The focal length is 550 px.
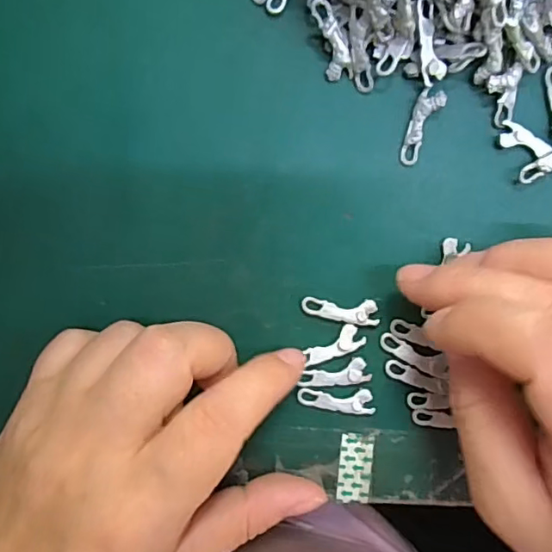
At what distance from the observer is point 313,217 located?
208mm

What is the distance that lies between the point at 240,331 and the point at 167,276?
35 millimetres

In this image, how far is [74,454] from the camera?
0.544ft

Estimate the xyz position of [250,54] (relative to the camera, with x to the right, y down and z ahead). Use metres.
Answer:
(-0.009, -0.080, 0.201)

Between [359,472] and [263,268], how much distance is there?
87 mm

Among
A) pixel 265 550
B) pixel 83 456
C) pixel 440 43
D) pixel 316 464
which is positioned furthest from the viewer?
pixel 265 550

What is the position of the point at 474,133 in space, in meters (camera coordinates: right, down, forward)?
(0.073, -0.053, 0.203)

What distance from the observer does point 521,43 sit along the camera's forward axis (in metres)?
0.19

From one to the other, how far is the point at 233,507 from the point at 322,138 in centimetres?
13.7

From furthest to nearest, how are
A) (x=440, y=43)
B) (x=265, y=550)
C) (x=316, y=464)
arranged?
(x=265, y=550) > (x=316, y=464) > (x=440, y=43)

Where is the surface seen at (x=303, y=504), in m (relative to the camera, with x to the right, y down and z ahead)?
(0.010, 0.082, 0.199)

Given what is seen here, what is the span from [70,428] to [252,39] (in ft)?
0.48

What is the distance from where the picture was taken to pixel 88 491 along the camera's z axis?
0.16 meters

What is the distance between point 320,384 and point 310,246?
2.05 inches

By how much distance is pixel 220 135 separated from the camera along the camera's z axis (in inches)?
8.06

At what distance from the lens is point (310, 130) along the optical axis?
20.4 centimetres

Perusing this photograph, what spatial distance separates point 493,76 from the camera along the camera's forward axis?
194mm

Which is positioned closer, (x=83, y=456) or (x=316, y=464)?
(x=83, y=456)

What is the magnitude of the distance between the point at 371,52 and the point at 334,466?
0.15 meters

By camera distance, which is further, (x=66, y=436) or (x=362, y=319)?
(x=362, y=319)

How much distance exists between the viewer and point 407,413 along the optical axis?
0.21 m

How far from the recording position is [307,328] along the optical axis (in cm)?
20.9

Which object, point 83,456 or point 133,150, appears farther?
point 133,150
